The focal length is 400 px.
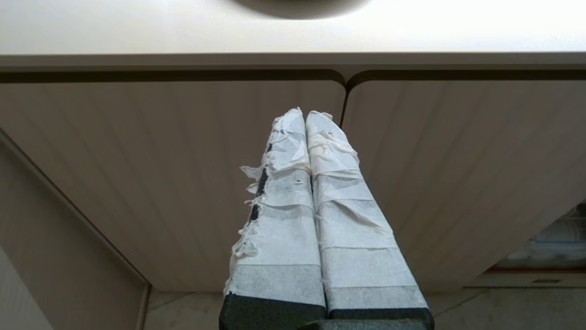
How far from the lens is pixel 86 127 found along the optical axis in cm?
45.4

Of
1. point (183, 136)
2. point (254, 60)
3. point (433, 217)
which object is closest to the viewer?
point (254, 60)

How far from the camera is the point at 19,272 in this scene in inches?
22.95

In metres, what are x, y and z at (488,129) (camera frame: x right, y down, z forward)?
(0.231, -0.042, 0.478)

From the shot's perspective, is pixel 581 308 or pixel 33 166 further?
pixel 581 308

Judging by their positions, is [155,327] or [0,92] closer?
[0,92]

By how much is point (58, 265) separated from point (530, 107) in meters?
0.764

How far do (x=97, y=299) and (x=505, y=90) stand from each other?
85.5cm

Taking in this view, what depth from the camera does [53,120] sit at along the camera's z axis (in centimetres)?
44.2

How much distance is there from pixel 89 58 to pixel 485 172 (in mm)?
518

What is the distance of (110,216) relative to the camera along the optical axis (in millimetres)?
675

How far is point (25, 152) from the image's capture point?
19.70 inches

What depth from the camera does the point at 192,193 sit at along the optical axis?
605 mm

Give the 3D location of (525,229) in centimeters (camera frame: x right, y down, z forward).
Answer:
(41.8, 11.5, 73.6)

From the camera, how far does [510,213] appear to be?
682 mm

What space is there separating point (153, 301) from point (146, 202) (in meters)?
0.630

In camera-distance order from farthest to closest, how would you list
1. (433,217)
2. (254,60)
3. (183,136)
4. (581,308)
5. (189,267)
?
1. (581,308)
2. (189,267)
3. (433,217)
4. (183,136)
5. (254,60)

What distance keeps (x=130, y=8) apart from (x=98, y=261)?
0.624m

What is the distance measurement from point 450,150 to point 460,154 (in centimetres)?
1.8

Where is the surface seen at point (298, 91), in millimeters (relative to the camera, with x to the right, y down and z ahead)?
(5, -77, 413)

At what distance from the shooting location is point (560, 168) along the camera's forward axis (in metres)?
0.555

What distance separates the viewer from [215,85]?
402 millimetres
